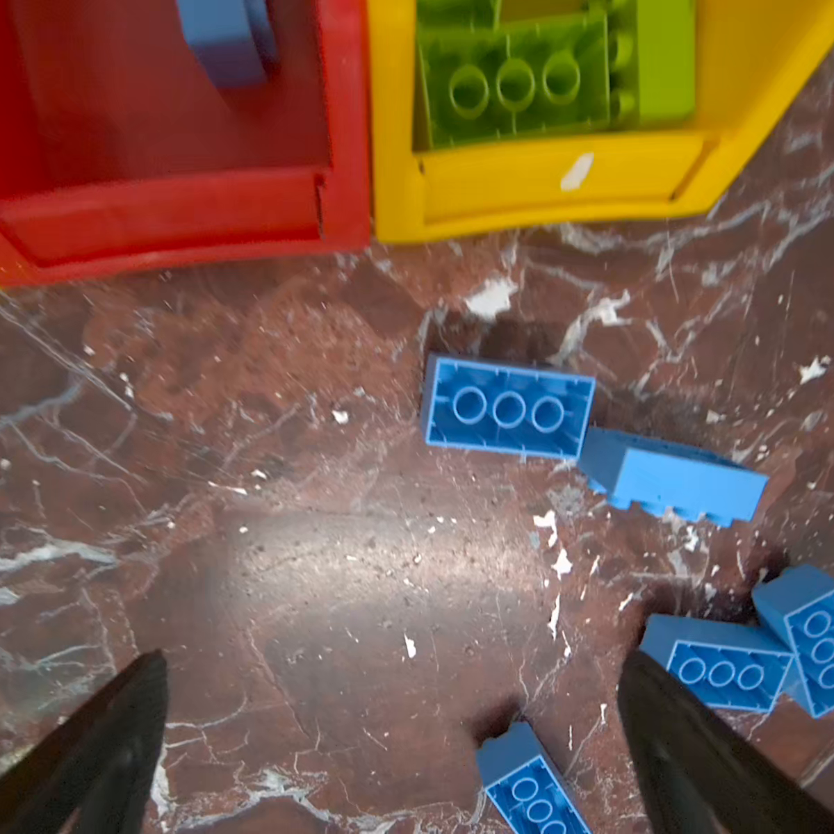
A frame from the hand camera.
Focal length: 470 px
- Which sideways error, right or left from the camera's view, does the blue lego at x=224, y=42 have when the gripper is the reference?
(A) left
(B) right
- A
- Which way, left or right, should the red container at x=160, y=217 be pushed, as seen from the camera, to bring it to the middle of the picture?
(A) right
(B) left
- A
